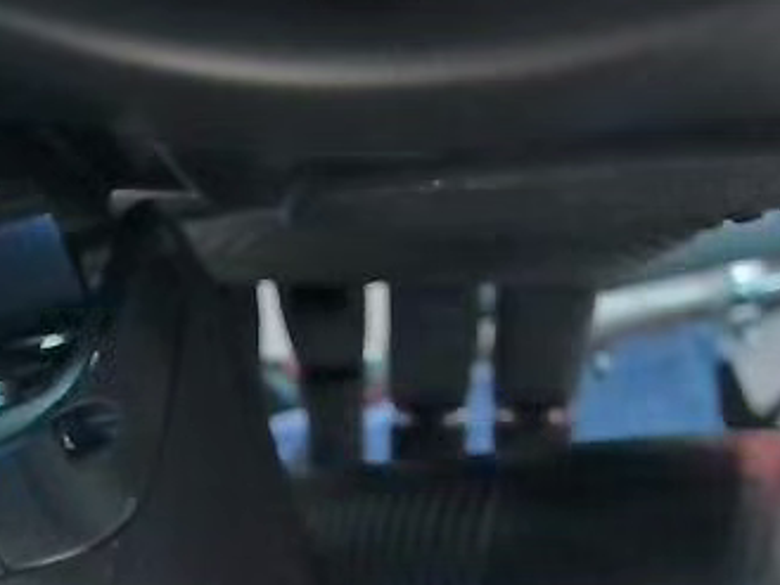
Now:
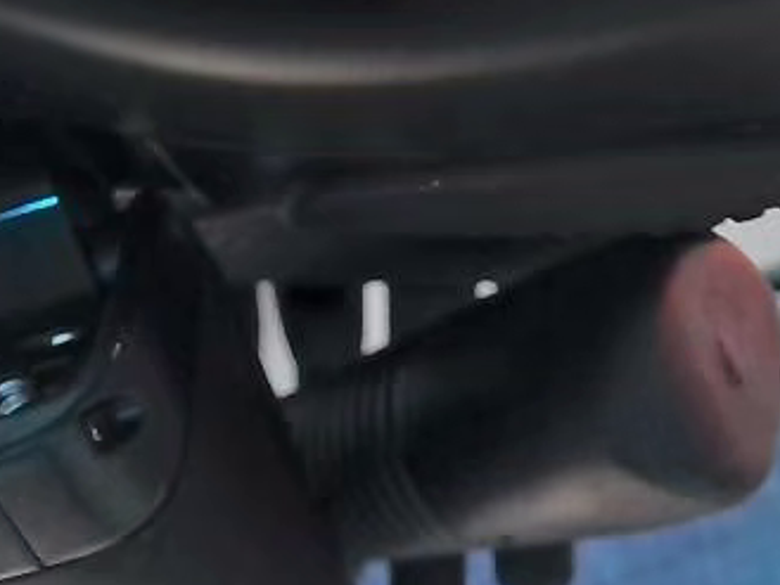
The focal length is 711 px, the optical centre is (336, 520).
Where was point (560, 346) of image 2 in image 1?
moved
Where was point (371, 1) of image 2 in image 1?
on the gripper
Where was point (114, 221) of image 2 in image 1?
on the gripper
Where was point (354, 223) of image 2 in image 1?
on the gripper
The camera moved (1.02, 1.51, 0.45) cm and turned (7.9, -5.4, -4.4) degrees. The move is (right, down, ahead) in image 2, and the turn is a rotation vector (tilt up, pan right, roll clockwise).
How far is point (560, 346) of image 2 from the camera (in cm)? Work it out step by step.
In image 1: it moved, so can't triangulate
Depth ≈ 8.2 cm
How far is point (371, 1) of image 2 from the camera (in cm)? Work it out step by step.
In image 1: it moves with the camera, so can't triangulate
Depth ≈ 4.7 cm
